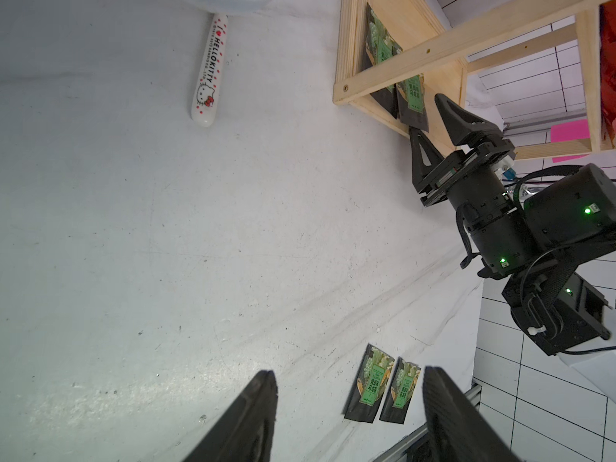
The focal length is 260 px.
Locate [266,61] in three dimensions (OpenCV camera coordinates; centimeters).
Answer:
(-3.5, -14.2, 24.1)

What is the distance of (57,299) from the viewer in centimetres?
17.5

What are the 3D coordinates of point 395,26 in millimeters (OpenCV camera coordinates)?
(111, -242, 316)

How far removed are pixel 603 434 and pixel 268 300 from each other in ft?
2.612

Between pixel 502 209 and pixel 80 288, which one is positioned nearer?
pixel 80 288

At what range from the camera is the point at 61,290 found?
17.6cm

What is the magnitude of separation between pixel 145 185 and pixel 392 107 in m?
0.275

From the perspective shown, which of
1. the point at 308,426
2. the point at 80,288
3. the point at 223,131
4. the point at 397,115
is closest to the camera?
the point at 80,288

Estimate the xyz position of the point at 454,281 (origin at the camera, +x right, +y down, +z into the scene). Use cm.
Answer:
(32.5, 10.4, 53.4)

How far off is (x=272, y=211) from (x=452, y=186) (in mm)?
198

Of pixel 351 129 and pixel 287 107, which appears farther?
pixel 351 129

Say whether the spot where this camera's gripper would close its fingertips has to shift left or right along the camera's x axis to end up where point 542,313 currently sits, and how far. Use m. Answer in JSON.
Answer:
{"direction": "right", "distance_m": 0.202}

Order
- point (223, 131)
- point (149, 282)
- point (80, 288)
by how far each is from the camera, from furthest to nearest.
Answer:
point (223, 131) > point (149, 282) > point (80, 288)

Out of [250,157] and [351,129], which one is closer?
[250,157]

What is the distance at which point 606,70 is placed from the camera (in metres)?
0.221

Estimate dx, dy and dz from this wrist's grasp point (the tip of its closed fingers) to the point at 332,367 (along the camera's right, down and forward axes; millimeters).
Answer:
(18, 108, 224)

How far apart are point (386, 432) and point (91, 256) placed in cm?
44.7

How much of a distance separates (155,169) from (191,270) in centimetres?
7.3

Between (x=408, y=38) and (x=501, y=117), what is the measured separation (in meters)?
0.531

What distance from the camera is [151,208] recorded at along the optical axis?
0.198m

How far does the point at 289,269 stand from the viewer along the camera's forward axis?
271mm

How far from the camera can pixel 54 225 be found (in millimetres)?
172

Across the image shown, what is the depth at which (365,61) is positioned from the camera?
0.280m

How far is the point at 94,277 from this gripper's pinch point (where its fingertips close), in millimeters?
173

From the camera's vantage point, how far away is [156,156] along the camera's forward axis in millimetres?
198

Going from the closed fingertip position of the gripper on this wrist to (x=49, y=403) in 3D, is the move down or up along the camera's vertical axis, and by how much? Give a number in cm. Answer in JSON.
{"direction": "down", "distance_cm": 4.4}

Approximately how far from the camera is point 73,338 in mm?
180
